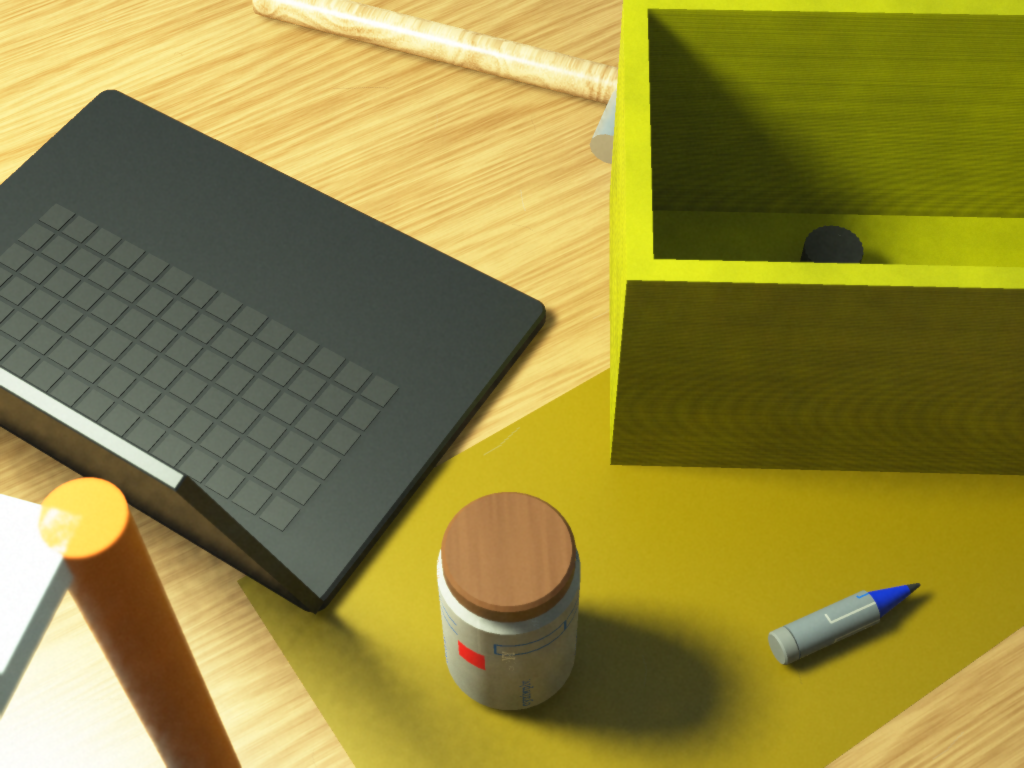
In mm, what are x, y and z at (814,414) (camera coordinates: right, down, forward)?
(162, 16, 815)

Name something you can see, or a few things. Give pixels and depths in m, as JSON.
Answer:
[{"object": "hammer", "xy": [460, 51], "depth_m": 1.024}, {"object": "marker", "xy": [834, 622], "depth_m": 0.789}]

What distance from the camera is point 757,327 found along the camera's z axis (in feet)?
2.466

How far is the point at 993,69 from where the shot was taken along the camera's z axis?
2.811 ft

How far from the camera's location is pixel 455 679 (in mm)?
781

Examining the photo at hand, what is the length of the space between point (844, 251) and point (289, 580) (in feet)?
1.272

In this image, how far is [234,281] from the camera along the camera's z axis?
0.925 m

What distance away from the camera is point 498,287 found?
36.27 inches

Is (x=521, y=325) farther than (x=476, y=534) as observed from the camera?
Yes

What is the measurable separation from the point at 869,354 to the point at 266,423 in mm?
337

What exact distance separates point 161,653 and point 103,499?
0.053 m

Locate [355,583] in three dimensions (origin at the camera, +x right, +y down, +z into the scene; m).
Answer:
(-0.085, 0.108, 0.824)

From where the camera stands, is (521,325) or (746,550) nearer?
(746,550)

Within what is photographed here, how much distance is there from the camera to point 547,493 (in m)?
0.855

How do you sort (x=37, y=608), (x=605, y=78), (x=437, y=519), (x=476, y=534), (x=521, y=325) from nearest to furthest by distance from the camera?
(x=37, y=608) < (x=476, y=534) < (x=437, y=519) < (x=521, y=325) < (x=605, y=78)

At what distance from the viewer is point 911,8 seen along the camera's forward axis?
82.7 cm

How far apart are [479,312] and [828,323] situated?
240 millimetres

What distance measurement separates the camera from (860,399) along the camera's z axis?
0.801 meters
